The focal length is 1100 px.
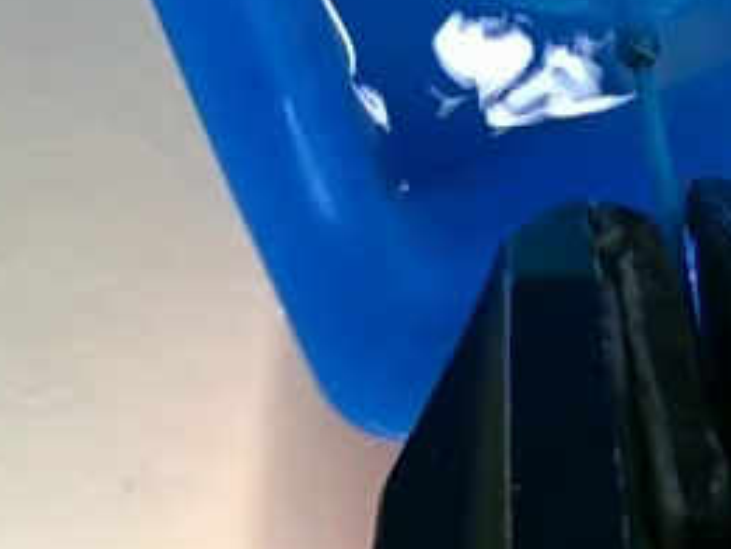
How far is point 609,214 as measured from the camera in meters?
0.08

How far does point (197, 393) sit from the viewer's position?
19.8 cm

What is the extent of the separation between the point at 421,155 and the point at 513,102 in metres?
0.01

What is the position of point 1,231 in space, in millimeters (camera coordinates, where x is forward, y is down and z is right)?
(192, -8, -59)

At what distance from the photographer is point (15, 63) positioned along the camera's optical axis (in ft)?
0.61

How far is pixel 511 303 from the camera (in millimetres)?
72

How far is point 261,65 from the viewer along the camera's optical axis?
0.11 meters

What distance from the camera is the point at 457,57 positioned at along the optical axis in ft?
0.50

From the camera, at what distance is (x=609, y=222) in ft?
0.27

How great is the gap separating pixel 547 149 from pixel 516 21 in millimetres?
19

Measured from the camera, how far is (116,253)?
19.3 centimetres

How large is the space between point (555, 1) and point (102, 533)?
120mm

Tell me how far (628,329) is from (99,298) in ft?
0.45

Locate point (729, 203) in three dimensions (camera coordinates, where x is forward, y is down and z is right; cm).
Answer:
(7.8, -0.5, 2.7)

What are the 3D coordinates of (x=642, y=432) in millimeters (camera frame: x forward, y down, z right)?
(65, 9, 17)

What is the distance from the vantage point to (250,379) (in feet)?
0.65

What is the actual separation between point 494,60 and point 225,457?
0.09m
